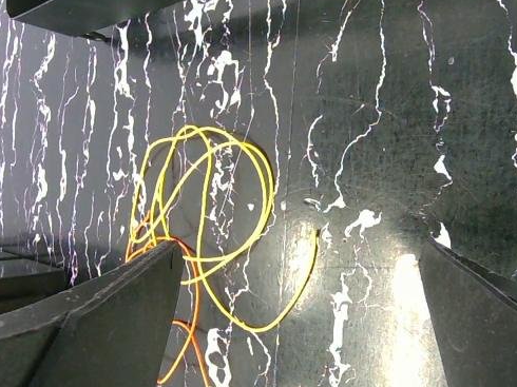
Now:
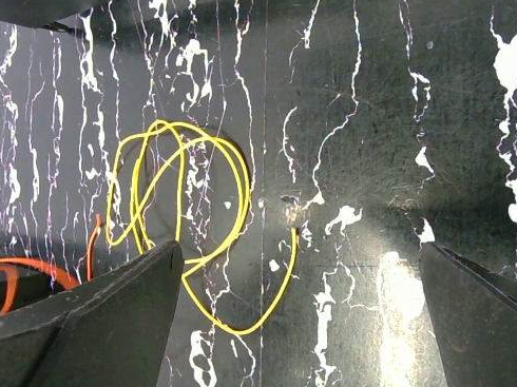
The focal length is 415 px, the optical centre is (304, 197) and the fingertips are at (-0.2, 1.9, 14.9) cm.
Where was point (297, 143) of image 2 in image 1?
[320, 150]
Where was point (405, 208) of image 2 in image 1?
[423, 212]
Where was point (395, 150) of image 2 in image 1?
[415, 157]
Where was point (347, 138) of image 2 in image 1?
[369, 146]
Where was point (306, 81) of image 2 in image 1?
[332, 92]
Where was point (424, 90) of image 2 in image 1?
[444, 102]
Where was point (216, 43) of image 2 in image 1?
[247, 55]
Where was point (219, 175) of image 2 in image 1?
[244, 179]
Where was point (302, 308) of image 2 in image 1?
[319, 307]
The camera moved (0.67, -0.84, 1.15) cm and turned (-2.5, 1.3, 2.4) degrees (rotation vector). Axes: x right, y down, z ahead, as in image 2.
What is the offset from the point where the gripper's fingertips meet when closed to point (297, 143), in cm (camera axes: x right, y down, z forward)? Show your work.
In image 1: (320, 150)
Lens distortion: small
With the camera's turn undone = (320, 150) rotated by (2.5, -1.3, -2.4) degrees = (308, 131)
Disparity in y = 131 - 143 = -12 px
Pixels from centre = 131 - 197 = -66 px
Depth = (focal length · move down - pixels from centre · move ahead) / disparity = (415 · (-0.84) - (-66) · 1.15) / (-12) = (-348.6 - (-75.9)) / (-12) = -272.7 / (-12) = 22.7 cm
Right of the camera = (x - centre x) · depth / focal length = (297 - 304) · 22.7 / 415 = -0.4 cm
Down from the camera = (y - centre y) · depth / focal length = (143 - 197) · 22.7 / 415 = -3.0 cm
From the fingertips = (right, down, depth) - fingertips = (-0.4, -3.0, 22.7) - (-0.2, 1.9, 14.9) = (-0.2, -4.9, 7.8) cm
Would closing now pinch that exact spot? no
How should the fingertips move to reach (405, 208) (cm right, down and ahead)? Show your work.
In image 1: (423, 212)
Lens distortion: small
With the camera's turn undone = (423, 212) rotated by (2.5, -1.3, -2.4) degrees = (413, 189)
Disparity in y = 189 - 208 = -19 px
Pixels from centre = 189 - 197 = -8 px
Depth = (focal length · move down - pixels from centre · move ahead) / disparity = (415 · (-0.84) - (-8) · 1.15) / (-19) = (-348.6 - (-9.2)) / (-19) = -339.4 / (-19) = 17.9 cm
Right of the camera = (x - centre x) · depth / focal length = (405 - 304) · 17.9 / 415 = 4.4 cm
Down from the camera = (y - centre y) · depth / focal length = (208 - 197) · 17.9 / 415 = 0.5 cm
From the fingertips = (right, down, depth) - fingertips = (4.4, 0.5, 17.9) - (-0.2, 1.9, 14.9) = (4.6, -1.4, 3.0) cm
Would closing now pinch that exact spot? no
